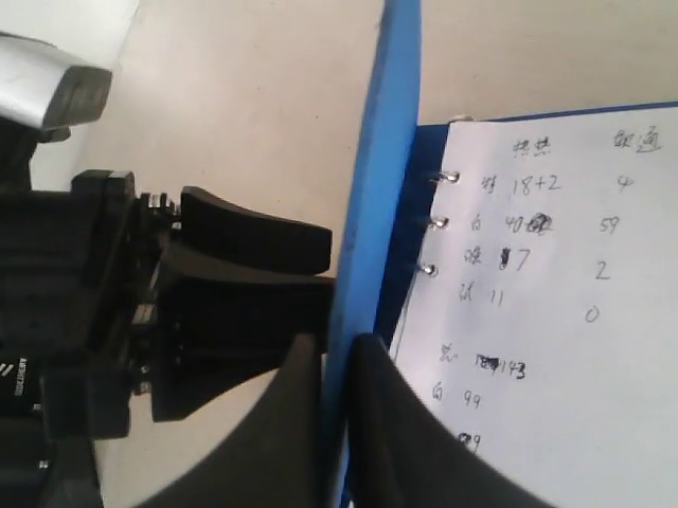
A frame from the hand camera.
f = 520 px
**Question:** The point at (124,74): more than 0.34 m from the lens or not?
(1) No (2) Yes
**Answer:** (2) Yes

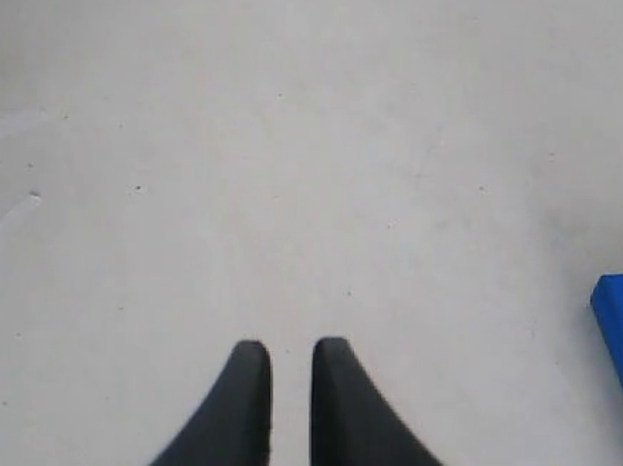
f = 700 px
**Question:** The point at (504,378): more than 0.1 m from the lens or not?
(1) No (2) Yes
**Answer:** (2) Yes

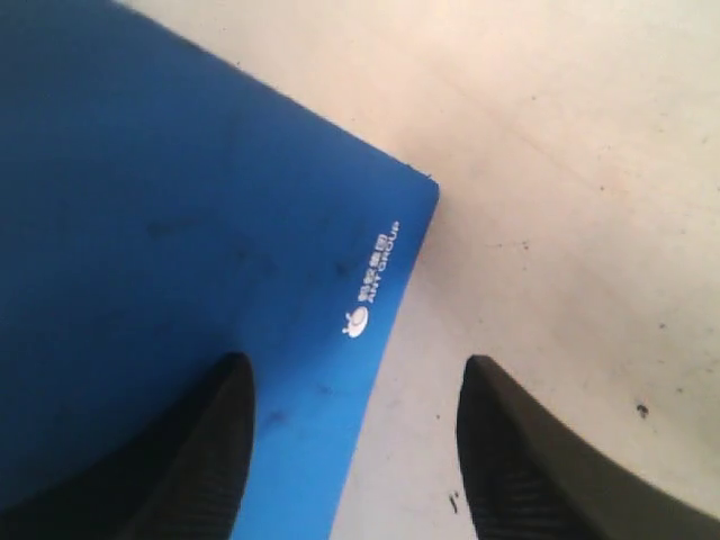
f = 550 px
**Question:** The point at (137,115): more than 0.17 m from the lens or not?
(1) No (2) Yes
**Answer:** (1) No

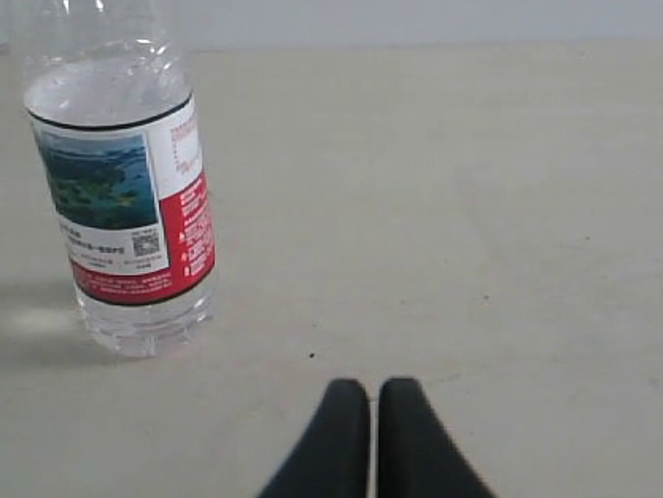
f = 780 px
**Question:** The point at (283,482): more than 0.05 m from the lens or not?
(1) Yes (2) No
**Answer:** (1) Yes

